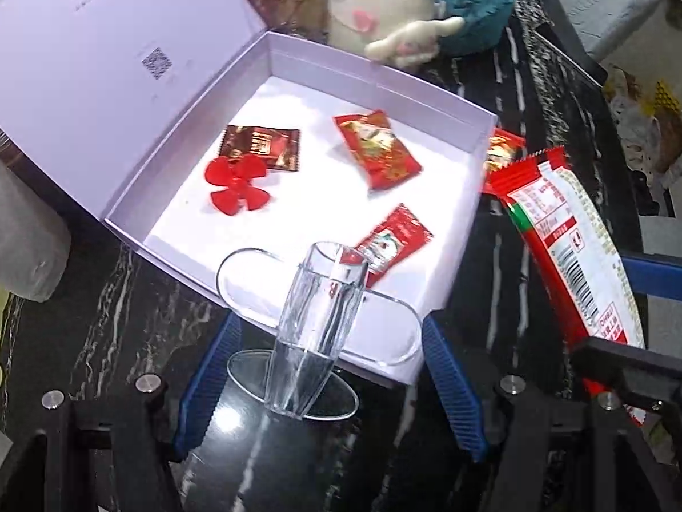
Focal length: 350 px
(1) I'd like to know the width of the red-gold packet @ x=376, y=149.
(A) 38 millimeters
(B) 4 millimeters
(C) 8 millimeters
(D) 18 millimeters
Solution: (A) 38 millimeters
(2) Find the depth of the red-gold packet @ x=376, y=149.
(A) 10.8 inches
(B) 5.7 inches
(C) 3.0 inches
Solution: (A) 10.8 inches
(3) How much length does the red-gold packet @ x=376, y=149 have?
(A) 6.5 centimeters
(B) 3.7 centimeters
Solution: (A) 6.5 centimeters
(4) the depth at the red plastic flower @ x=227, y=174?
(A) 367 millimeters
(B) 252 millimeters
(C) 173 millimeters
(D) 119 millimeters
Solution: (B) 252 millimeters
